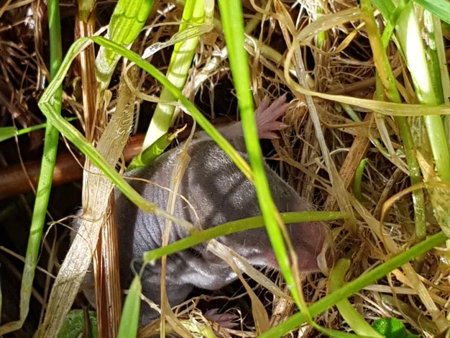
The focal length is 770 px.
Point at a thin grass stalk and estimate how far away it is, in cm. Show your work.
Location: (236, 229)
Opposite edges: (144, 253), (339, 211)
Size in pixels = √((339 − 144)² + (253 − 211)²) = 199 px
Physical size ≈ 4.7 cm
Distance = focal length × physical size / size in pixels = 770 × 4.7 / 199 = 18.2 cm
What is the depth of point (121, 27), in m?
0.208
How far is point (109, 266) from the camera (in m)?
0.227
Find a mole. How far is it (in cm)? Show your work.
Location: (207, 211)
Opposite edges: (85, 290), (276, 175)
Size in pixels = √((276 − 85)² + (290 − 175)²) = 223 px
Physical size ≈ 7.1 cm
Distance = focal length × physical size / size in pixels = 770 × 7.1 / 223 = 24.5 cm
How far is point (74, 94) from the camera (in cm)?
25.2
